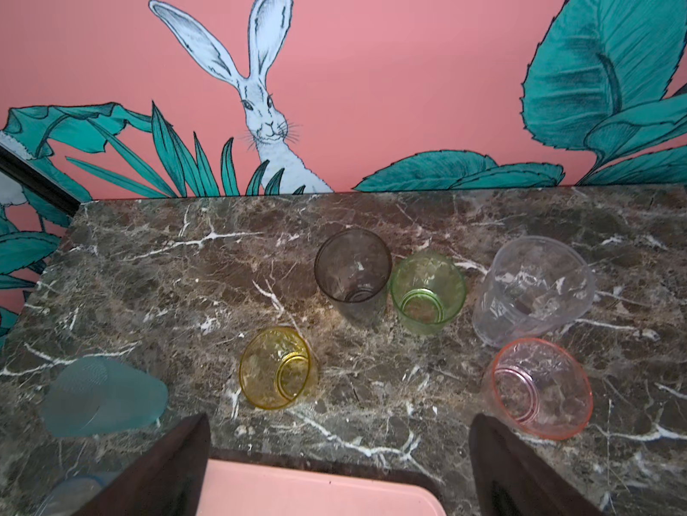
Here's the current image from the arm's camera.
Along the optical axis, pixel x=271, y=157 is offset behind pixel x=104, y=385 by 0.185 m.
By my estimate, pixel x=524, y=125 is 0.411 m from the camera.
The image puts pixel x=81, y=468 at a depth of 0.389 m.
The distance between the lens and pixel x=299, y=57 is 0.368 m.
Relative to the camera, pixel x=454, y=372 sits at a depth of 0.372 m.
From the lens, pixel x=634, y=491 is about 0.296 m away.
The Euclidean distance from pixel x=634, y=491 to pixel x=104, y=385 measures 0.576 m.
The real-world distance between pixel x=271, y=157 and pixel x=454, y=372 is approximately 0.422 m.
